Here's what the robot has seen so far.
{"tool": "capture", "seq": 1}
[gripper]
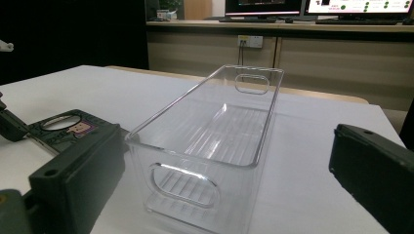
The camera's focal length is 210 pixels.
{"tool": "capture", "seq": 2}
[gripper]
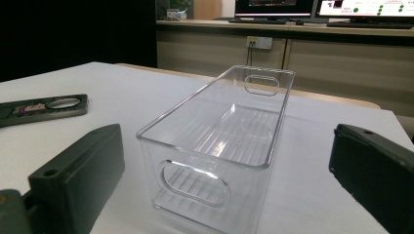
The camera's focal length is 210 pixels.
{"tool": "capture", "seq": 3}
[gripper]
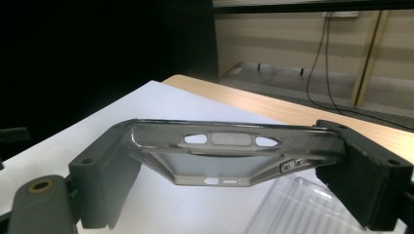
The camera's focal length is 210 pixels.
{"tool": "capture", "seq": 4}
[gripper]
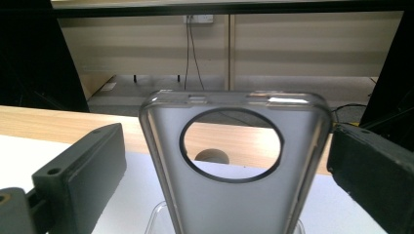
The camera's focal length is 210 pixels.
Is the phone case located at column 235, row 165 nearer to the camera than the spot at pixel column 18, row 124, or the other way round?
The phone case located at column 235, row 165.

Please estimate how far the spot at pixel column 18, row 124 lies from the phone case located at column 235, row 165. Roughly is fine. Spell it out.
Seventeen inches.

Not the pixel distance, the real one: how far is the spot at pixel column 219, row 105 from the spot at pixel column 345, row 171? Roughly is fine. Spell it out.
Two inches.

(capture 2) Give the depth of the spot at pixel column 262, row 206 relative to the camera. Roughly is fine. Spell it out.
Seven inches.

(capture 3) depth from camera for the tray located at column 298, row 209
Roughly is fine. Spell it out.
Eleven inches.

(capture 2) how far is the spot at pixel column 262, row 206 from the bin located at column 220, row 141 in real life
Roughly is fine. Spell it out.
Four inches.

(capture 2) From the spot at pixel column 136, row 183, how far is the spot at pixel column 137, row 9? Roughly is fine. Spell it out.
Fifty-six inches.

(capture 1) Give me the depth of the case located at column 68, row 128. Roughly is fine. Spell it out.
Twelve inches.

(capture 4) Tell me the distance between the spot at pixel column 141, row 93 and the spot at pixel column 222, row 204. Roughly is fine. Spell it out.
Seventy-one inches.

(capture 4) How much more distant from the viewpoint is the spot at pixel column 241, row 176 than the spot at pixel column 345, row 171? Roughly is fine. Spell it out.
Six inches.

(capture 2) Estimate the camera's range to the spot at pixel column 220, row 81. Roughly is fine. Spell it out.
Twelve inches.

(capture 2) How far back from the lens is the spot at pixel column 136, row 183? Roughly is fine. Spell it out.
Eight inches.

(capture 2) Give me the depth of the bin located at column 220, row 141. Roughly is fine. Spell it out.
Eleven inches.

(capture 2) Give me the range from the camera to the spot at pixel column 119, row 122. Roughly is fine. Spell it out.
Thirteen inches.

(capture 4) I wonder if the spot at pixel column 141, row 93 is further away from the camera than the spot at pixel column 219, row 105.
Yes.

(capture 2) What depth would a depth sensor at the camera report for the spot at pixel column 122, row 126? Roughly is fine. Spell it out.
Thirteen inches.

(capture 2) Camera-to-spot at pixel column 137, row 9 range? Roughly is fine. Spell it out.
Fifty-four inches.

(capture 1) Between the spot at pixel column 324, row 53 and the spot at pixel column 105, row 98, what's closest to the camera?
The spot at pixel column 105, row 98.

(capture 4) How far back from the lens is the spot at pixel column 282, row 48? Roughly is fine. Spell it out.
Forty-nine inches.

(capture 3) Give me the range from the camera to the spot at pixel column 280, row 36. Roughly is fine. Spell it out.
Fifty-seven inches.

